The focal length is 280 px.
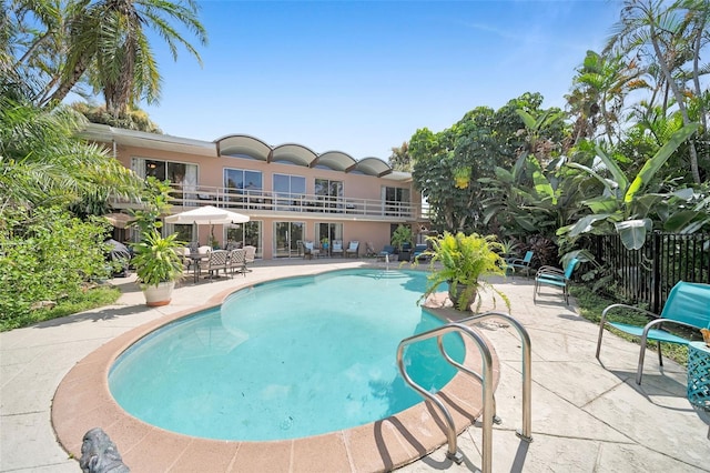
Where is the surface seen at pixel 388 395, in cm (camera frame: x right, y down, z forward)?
(46, 215, 375)

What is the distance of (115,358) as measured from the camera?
387cm

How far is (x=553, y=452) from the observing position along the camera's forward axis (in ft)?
6.94

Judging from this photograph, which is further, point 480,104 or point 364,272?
point 480,104

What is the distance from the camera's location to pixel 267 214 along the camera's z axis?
627 inches

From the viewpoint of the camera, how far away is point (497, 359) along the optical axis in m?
3.68

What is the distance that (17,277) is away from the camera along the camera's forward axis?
500cm

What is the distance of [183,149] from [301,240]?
8.18m

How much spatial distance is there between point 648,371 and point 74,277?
1026 centimetres

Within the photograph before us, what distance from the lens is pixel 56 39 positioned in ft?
30.7

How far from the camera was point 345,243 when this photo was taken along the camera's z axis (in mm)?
19734

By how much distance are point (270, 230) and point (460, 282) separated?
1368 centimetres

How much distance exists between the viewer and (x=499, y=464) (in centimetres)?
201

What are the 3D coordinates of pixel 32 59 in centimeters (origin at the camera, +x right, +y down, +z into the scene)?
(-1180, -648, 1017)

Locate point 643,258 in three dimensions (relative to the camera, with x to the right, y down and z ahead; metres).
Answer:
(5.90, 0.44, 5.67)

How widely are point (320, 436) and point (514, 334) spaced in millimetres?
3712

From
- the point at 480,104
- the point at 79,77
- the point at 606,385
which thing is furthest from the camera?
the point at 480,104

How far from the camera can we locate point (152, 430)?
7.98ft

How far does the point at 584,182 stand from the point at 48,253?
13.8m

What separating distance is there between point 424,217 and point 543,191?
12292mm

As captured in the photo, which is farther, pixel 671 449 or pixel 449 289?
pixel 449 289

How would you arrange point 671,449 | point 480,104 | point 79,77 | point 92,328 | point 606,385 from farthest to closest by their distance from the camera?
point 480,104 → point 79,77 → point 92,328 → point 606,385 → point 671,449
